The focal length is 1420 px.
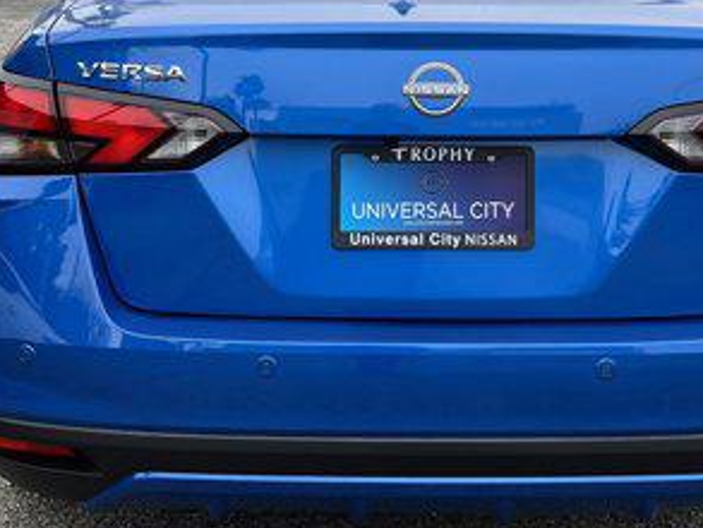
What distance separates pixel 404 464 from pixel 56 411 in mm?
631

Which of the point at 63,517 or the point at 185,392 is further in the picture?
the point at 63,517

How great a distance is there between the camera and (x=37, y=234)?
258 cm

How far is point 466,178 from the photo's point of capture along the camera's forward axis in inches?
97.1

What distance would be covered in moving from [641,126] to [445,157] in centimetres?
35

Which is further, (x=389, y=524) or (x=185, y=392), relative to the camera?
(x=389, y=524)

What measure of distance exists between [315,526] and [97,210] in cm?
117

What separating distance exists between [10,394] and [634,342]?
113cm

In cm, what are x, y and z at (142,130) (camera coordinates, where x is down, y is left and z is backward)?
(-23, 37, -250)

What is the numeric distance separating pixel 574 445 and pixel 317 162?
0.67 metres

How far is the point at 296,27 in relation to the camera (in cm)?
250

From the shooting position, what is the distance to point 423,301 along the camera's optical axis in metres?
2.48

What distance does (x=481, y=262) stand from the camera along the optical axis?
2488 millimetres

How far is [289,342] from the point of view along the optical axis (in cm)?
247

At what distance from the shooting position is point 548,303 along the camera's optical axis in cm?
249

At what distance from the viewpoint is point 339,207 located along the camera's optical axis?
2.47 m

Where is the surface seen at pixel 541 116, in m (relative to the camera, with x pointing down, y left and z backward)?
(-0.26, -0.33, -2.44)

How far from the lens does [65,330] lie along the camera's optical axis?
255 centimetres

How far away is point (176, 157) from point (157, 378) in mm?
388

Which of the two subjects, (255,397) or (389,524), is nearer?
(255,397)

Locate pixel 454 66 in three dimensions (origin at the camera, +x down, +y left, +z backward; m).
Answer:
(-0.34, -0.18, -2.45)
